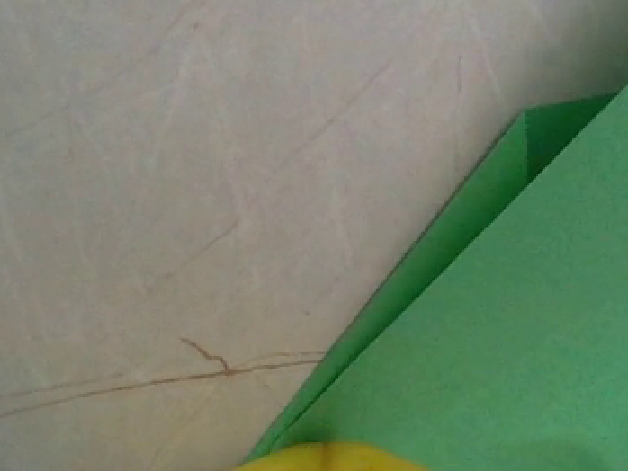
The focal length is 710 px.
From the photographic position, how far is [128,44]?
0.061 meters

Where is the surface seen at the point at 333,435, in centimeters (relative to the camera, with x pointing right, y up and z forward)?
(0.3, -2.6, 9.2)

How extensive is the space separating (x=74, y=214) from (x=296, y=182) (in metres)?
0.023

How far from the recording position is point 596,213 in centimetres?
9.3

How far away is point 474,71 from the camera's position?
8.4cm

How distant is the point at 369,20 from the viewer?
73 millimetres

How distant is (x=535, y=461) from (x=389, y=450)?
26 mm

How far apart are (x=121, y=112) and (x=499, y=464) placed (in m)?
0.075

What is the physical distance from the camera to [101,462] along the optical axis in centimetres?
7.5

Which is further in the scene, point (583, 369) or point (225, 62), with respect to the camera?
point (583, 369)

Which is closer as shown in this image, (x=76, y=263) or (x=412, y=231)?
(x=76, y=263)

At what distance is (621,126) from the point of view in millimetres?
91

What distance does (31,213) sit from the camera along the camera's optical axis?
62 millimetres

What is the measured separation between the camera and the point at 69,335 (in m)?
0.068

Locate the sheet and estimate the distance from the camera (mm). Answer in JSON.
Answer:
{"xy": [616, 302], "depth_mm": 100}

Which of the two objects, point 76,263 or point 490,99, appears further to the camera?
point 490,99

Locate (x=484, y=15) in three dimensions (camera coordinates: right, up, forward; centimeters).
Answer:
(2.0, 2.6, 8.1)
